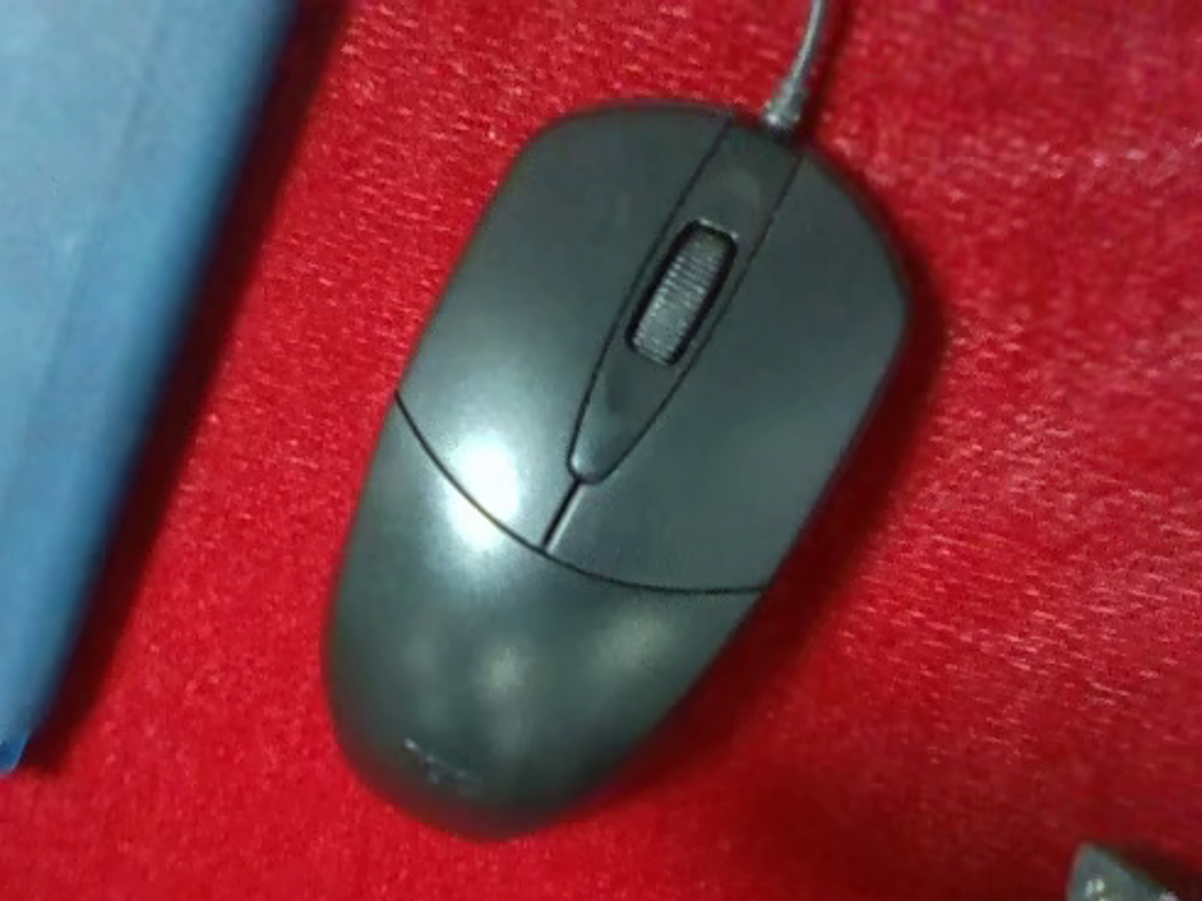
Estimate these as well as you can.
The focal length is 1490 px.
Prompt: Does the mouse located at (654, 356) fit in 1 inch of space side to side?
Response: No.

Prompt: Estimate how far from the lens the mouse located at (654, 356) is. Measure in inches. Tell me briefly.
Response: Around 7.4 inches.

Prompt: wondering how long the mouse located at (654, 356) is
Measure in inches. Tell me briefly.
Response: Roughly 4.1 inches.

